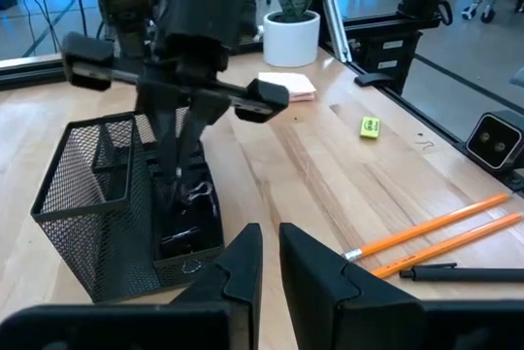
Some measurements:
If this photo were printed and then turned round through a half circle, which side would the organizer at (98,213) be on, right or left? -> right
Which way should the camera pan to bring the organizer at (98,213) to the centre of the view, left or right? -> left
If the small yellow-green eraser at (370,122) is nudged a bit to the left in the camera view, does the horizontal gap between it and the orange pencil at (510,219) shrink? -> no
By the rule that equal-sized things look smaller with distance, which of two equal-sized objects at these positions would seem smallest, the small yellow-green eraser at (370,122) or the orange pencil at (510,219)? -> the small yellow-green eraser
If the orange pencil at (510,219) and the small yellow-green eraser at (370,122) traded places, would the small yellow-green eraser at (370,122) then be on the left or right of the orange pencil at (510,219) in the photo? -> right
